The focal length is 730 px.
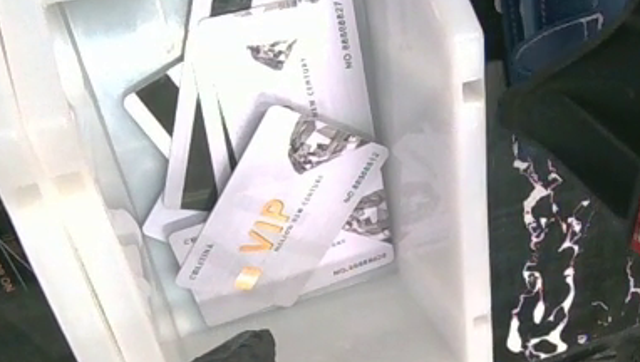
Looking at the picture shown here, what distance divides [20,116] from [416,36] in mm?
112

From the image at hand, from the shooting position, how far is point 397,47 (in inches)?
9.78

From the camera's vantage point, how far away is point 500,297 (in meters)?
0.360

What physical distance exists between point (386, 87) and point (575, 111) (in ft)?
0.231

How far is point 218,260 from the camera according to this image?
0.296m

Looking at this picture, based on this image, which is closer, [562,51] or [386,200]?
[562,51]

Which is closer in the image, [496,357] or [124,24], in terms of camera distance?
[124,24]

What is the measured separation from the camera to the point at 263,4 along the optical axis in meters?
0.259

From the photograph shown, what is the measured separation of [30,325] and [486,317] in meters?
0.166

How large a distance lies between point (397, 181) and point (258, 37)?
7.6 cm

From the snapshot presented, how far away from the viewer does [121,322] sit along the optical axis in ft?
0.700

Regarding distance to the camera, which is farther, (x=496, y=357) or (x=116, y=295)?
(x=496, y=357)

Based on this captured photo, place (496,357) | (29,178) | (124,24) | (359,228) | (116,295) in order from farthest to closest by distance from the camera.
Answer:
(496,357) > (359,228) > (124,24) > (116,295) > (29,178)

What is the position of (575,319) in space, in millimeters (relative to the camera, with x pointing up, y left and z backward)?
(-76, -142, -383)

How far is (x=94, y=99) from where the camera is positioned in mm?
262

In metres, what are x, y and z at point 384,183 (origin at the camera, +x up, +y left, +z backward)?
(-0.001, -0.028, -0.310)

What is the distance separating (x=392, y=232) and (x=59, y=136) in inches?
6.41

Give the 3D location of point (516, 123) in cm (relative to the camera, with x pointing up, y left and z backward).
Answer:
(2.2, -7.3, -26.3)

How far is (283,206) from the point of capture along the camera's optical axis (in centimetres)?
28.9

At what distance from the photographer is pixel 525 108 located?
0.843 ft

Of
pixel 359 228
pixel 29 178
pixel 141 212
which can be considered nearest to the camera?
pixel 29 178

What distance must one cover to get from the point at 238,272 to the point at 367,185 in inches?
2.47

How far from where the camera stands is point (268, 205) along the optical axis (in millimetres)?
287
